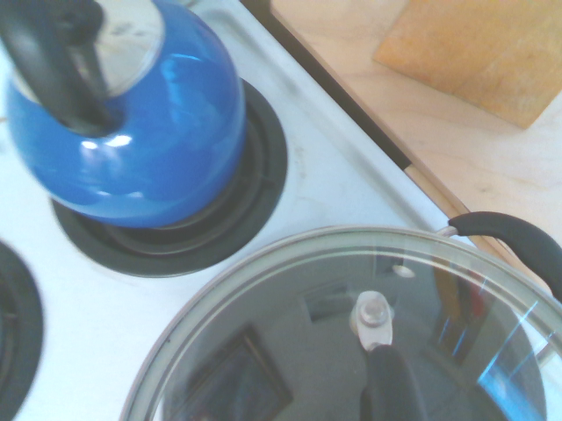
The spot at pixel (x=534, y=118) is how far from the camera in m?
0.400 meters
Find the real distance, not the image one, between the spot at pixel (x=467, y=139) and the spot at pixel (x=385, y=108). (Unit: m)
0.067 meters
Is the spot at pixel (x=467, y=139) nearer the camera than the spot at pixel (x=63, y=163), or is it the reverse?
the spot at pixel (x=63, y=163)
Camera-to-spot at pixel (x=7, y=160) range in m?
0.426 meters
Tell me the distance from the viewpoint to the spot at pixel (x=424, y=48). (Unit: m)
0.396 meters
